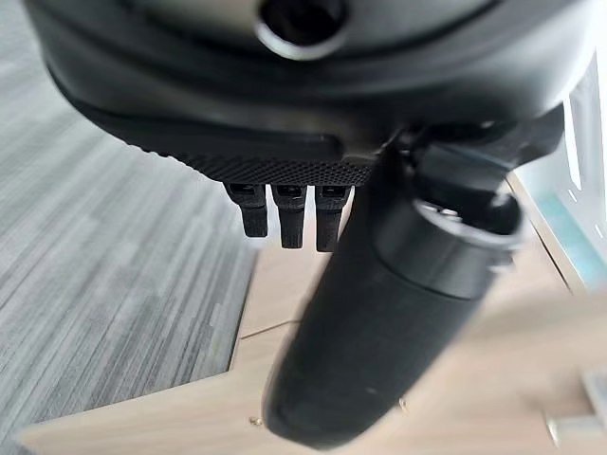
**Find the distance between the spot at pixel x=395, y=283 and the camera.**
around 0.060 metres

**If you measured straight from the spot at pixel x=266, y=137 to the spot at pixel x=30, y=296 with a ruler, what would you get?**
around 0.793 metres

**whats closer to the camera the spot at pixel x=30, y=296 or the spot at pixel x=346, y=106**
the spot at pixel x=346, y=106

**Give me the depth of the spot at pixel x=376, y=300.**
around 0.063 metres

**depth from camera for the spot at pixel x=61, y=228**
around 0.686 metres

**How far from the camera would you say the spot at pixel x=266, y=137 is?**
around 0.062 metres

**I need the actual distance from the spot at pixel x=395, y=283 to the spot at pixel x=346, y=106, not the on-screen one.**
around 0.036 metres

